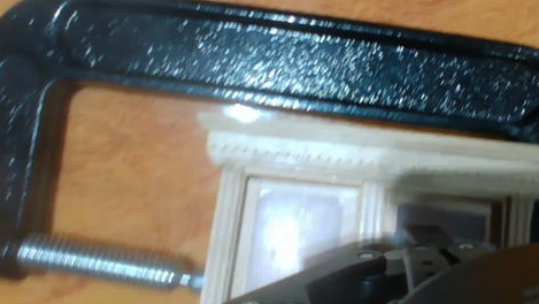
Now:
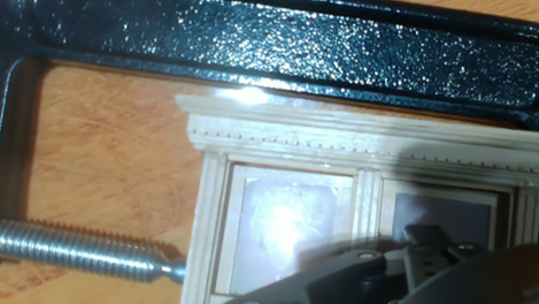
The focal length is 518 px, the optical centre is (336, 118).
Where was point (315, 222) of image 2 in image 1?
[323, 232]
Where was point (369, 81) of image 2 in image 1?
[373, 99]
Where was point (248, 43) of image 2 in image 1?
[262, 65]
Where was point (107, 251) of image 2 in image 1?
[129, 263]
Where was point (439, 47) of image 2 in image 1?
[436, 68]
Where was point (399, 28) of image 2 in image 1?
[399, 50]
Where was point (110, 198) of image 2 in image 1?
[133, 210]
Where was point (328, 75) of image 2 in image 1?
[335, 94]
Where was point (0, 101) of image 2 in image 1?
[33, 121]
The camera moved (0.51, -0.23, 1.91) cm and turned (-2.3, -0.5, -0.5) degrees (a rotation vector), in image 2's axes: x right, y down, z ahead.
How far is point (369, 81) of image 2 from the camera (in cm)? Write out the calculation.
Same point in image 1: (373, 99)
Lens distortion: small
With the camera's turn undone = (373, 99) rotated by (2.3, 0.5, 0.5) degrees = (378, 78)
Shift in x = 378 − 369 = 9 px, too small to triangulate
Depth by eye ≈ 21.8 cm
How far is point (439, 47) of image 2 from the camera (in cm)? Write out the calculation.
Same point in image 1: (436, 68)
Lens distortion: small
With the camera's turn undone = (436, 68) rotated by (2.3, 0.5, 0.5) degrees = (442, 48)
Shift in x = 442 − 439 = 3 px, too small to triangulate
Depth by eye ≈ 21.8 cm
